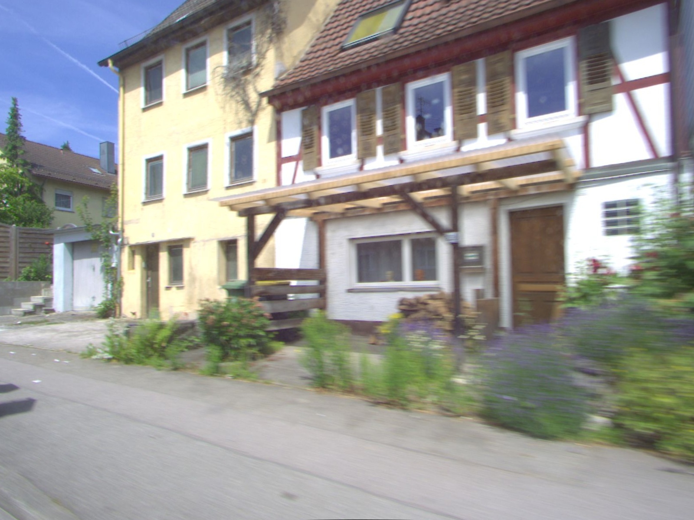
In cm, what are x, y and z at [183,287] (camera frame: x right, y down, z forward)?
(-402, 65, 1060)

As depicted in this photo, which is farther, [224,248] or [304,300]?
[224,248]

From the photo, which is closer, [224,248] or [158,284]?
[224,248]

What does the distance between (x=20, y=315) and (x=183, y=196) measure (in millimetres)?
6767

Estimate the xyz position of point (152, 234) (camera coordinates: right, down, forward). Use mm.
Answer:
(-5198, -658, 11533)

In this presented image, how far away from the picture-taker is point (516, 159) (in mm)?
4525

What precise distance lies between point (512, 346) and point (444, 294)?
1.28 m

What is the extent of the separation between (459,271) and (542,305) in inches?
91.6

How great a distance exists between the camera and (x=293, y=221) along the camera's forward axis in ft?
29.3

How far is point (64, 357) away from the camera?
6.70 metres

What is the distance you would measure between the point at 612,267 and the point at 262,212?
4.95 meters

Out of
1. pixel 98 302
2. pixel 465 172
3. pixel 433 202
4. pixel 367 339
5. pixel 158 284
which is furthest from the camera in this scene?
pixel 98 302

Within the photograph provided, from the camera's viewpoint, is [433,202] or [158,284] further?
[158,284]

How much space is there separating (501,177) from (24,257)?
15.6 metres

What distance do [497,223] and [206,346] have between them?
516 cm

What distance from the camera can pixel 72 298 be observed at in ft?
44.8

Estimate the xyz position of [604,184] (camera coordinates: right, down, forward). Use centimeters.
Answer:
(361, -102, 589)

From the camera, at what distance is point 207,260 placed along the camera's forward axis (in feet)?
33.4

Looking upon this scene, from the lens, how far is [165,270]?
434 inches

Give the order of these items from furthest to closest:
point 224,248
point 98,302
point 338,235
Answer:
point 98,302, point 224,248, point 338,235

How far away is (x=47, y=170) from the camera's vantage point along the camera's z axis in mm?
27666

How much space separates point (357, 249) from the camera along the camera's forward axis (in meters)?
8.26

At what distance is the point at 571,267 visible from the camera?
6.06 metres
